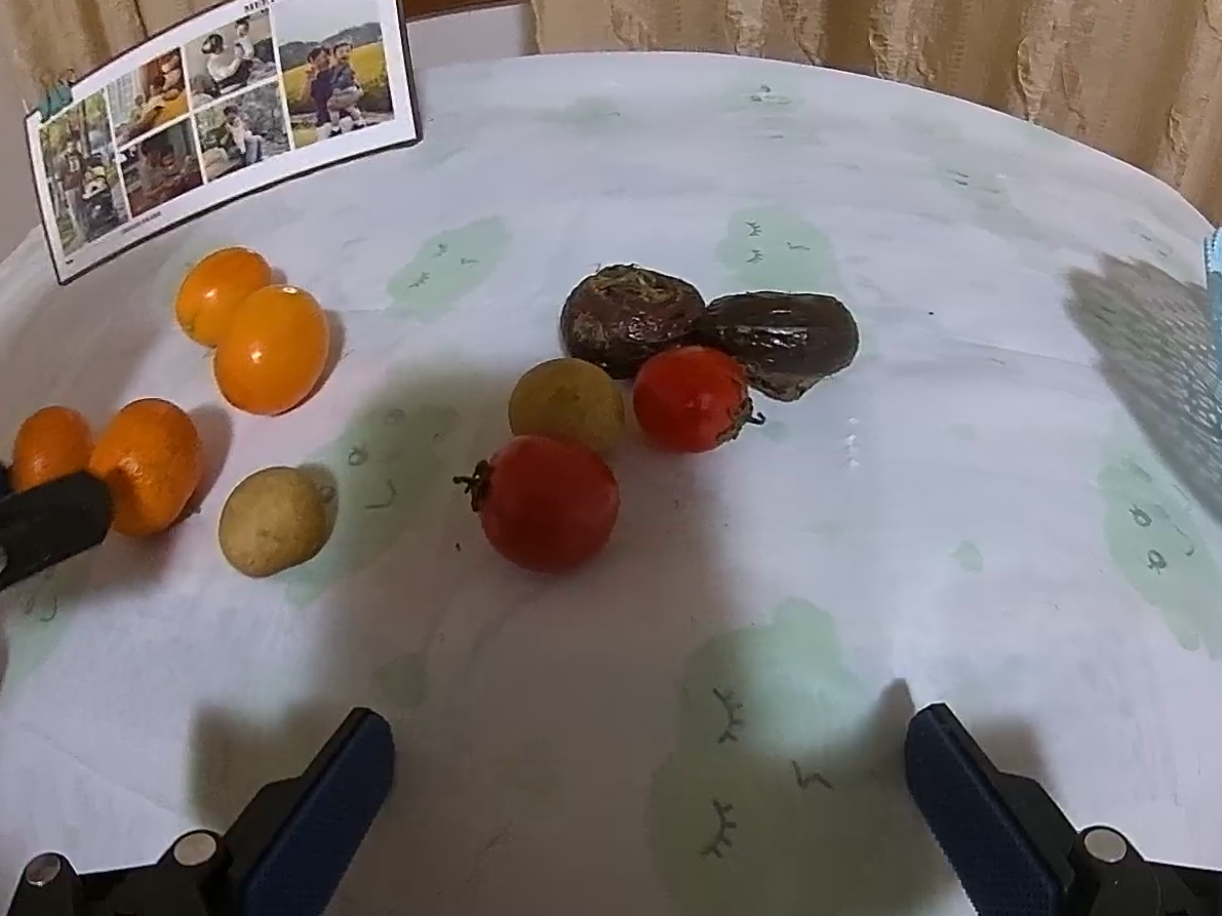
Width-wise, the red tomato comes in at 2.9 cm.
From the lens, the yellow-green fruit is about 14.0 cm away.
